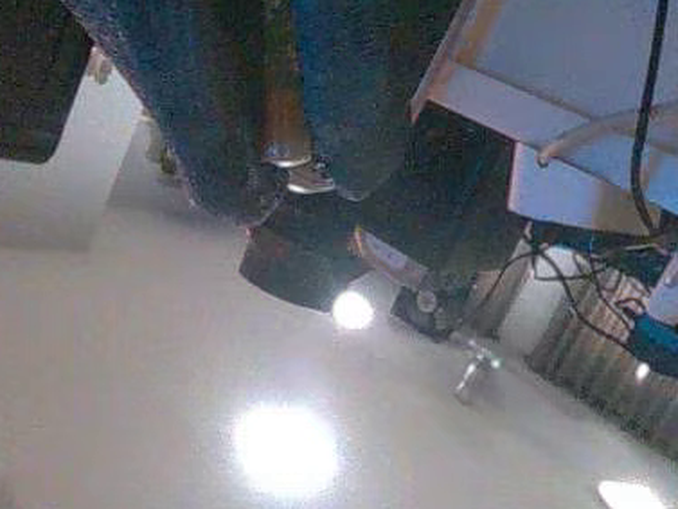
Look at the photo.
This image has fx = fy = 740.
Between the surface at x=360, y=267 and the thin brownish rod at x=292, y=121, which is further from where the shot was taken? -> The surface at x=360, y=267
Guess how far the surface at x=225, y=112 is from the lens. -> Roughly 0.073 m
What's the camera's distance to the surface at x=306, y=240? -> Roughly 0.793 m
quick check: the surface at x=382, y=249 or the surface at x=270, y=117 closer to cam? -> The surface at x=270, y=117
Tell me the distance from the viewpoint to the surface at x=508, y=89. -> Roughly 0.527 m
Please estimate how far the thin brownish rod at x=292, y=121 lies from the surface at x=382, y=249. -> Roughly 0.646 m
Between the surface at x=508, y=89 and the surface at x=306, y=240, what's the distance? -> Roughly 0.328 m
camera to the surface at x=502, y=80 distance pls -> Roughly 0.537 m
